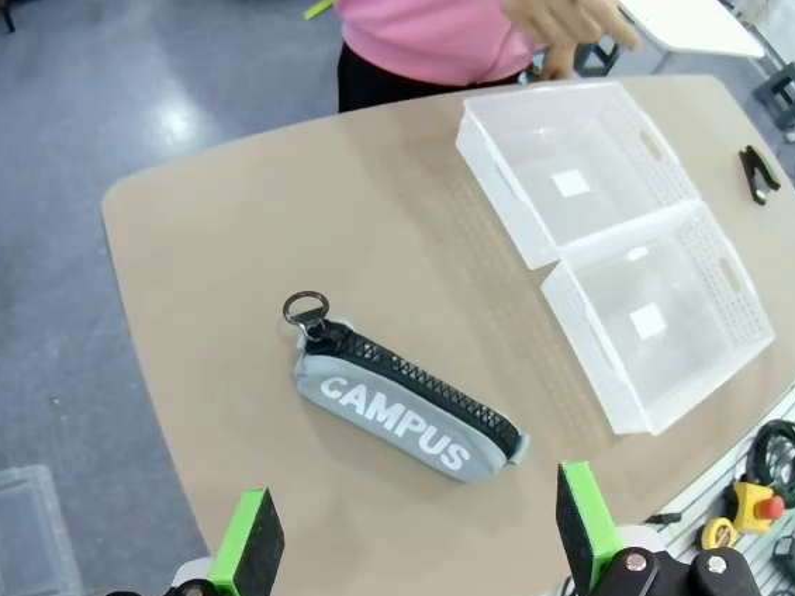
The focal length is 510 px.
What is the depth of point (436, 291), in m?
0.545
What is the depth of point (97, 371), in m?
1.310
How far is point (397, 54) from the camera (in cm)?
72.7
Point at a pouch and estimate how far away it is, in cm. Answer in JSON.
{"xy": [404, 406], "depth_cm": 43.7}
